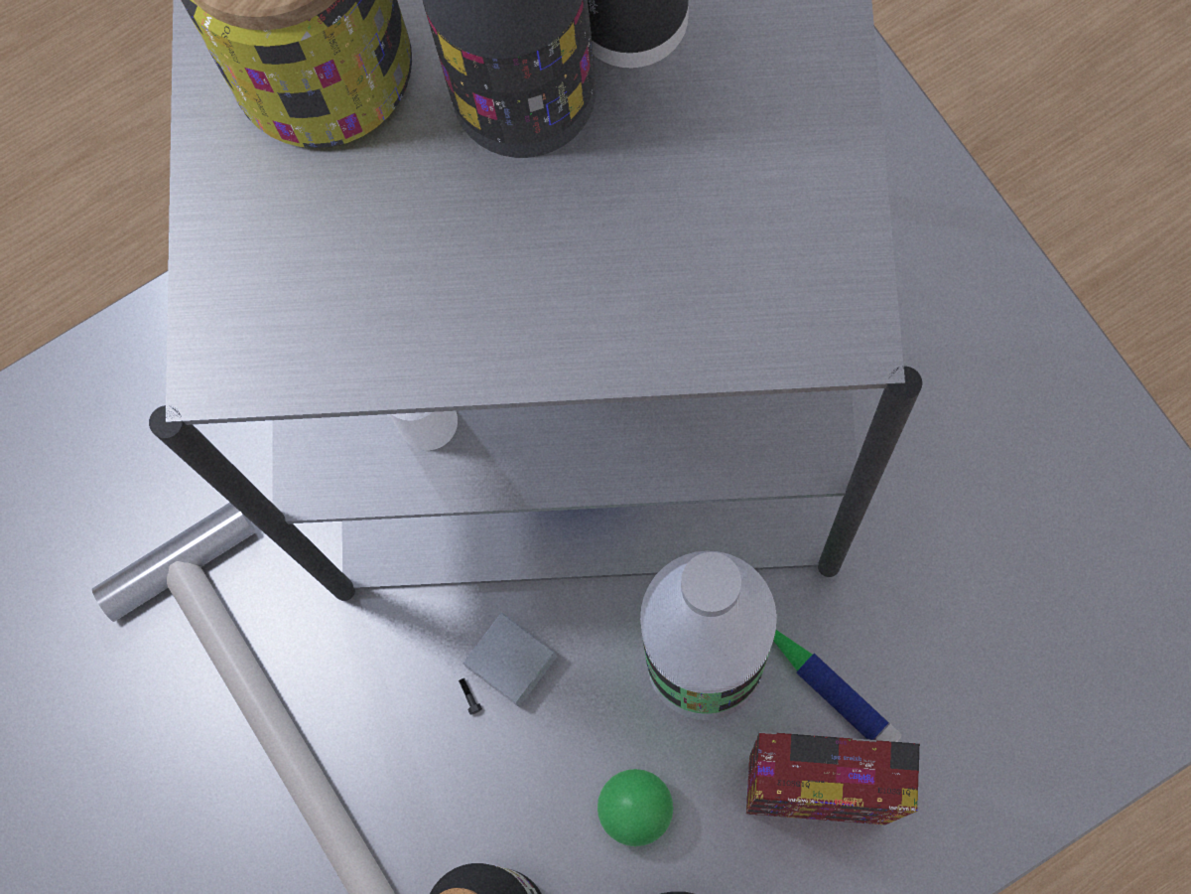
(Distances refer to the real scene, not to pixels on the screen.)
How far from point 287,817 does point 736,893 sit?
0.295 m

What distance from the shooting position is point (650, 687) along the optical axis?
1.194 m

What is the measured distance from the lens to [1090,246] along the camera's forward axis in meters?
2.147

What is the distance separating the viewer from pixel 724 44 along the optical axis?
2.731 ft

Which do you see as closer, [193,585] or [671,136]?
[671,136]

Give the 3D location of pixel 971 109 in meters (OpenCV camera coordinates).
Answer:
(0.453, -0.406, 2.197)

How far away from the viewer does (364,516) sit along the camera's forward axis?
3.298 ft

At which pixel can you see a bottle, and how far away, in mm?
[707, 633], 964 mm

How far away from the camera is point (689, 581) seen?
2.972ft

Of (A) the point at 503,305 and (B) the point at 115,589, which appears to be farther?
(B) the point at 115,589

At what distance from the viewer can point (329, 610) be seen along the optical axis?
1.217 metres

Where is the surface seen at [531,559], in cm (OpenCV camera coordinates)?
(-4.3, 7.5, 121.2)

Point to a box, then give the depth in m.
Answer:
(833, 778), 1.010 m

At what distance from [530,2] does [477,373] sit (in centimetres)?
17.1

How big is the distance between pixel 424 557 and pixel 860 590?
0.290 metres

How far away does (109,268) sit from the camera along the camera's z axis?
2.200 metres

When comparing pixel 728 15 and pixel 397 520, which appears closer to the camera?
pixel 728 15

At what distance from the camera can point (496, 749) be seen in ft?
3.902

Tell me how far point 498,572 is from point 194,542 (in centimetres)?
20.3
